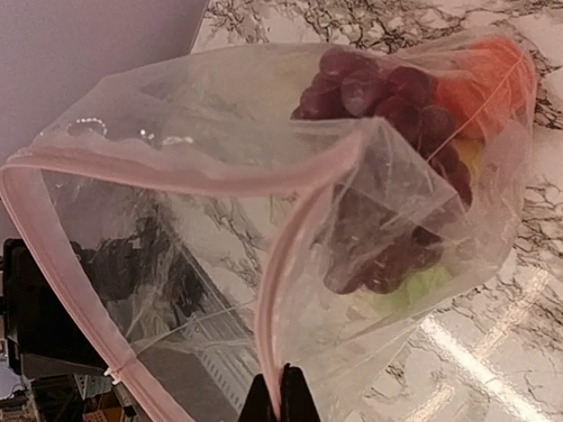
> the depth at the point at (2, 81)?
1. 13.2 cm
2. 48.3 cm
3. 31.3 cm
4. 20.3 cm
2
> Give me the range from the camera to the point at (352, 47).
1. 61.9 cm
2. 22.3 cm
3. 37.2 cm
3
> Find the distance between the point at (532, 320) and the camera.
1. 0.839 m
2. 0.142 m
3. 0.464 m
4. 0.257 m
4
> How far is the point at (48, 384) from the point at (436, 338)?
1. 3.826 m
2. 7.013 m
1
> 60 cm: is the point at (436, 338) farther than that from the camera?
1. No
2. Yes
1
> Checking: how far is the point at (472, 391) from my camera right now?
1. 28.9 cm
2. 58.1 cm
1
